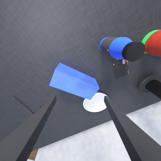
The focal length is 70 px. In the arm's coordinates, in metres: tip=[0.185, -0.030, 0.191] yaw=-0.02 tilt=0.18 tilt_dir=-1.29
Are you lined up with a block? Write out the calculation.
Block: at (74, 82)
Where the gripper would land: (78, 67)
Offset right in the image ≈ -0.014 m
Offset up in the image ≈ -0.023 m
Image right, in the arm's axes = (cos(yaw), sin(yaw)) = (cos(-0.02), sin(-0.02)) = (1.000, -0.020)
Image up, in the arm's axes = (-sin(yaw), cos(yaw)) = (0.020, 1.000)
Move = offset right × image right + offset up × image up = -0.014 × (1.000, -0.020) + (-0.023) × (0.020, 1.000) = (-0.014, -0.023) m
New position = tip + move = (0.185, -0.030) + (-0.014, -0.023) = (0.171, -0.053) m
Distance to move = √((-0.014)² + (-0.023)²) = 0.027 m
Lined up (within 0.02 m)? 0.027 ≥ 0.02, so no
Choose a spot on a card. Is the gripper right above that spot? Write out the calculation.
Card: at (120, 67)
Where the gripper would land: (78, 67)
Offset right in the image ≈ 0.158 m
Offset up in the image ≈ -0.001 m
Image right, in the arm's axes = (cos(yaw), sin(yaw)) = (cos(-0.02), sin(-0.02)) = (1.000, -0.020)
Image up, in the arm's axes = (-sin(yaw), cos(yaw)) = (0.020, 1.000)
Move = offset right × image right + offset up × image up = 0.158 × (1.000, -0.020) + (-0.001) × (0.020, 1.000) = (0.158, -0.004) m
New position = tip + move = (0.185, -0.030) + (0.158, -0.004) = (0.343, -0.034) m
Distance to move = √(0.158² + (-0.004)²) = 0.158 m
Lined up (within 0.02 m)? 0.158 ≥ 0.02, so no
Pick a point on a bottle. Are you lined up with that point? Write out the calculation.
Bottle: at (122, 48)
Where the gripper would land: (78, 67)
Offset right in the image ≈ 0.076 m
Offset up in the image ≈ 0.080 m
Image right, in the arm's axes = (cos(yaw), sin(yaw)) = (cos(-0.02), sin(-0.02)) = (1.000, -0.020)
Image up, in the arm's axes = (-sin(yaw), cos(yaw)) = (0.020, 1.000)
Move = offset right × image right + offset up × image up = 0.076 × (1.000, -0.020) + 0.080 × (0.020, 1.000) = (0.078, 0.078) m
New position = tip + move = (0.185, -0.030) + (0.078, 0.078) = (0.263, 0.048) m
Distance to move = √(0.078² + 0.078²) = 0.110 m
Lined up (within 0.02 m)? 0.110 ≥ 0.02, so no
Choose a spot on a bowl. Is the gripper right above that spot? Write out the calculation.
Bowl: at (95, 103)
Where the gripper would land: (78, 67)
Offset right in the image ≈ 0.083 m
Offset up in the image ≈ -0.184 m
Image right, in the arm's axes = (cos(yaw), sin(yaw)) = (cos(-0.02), sin(-0.02)) = (1.000, -0.020)
Image up, in the arm's axes = (-sin(yaw), cos(yaw)) = (0.020, 1.000)
Move = offset right × image right + offset up × image up = 0.083 × (1.000, -0.020) + (-0.184) × (0.020, 1.000) = (0.079, -0.186) m
New position = tip + move = (0.185, -0.030) + (0.079, -0.186) = (0.264, -0.216) m
Distance to move = √(0.079² + (-0.186)²) = 0.202 m
Lined up (within 0.02 m)? 0.202 ≥ 0.02, so no
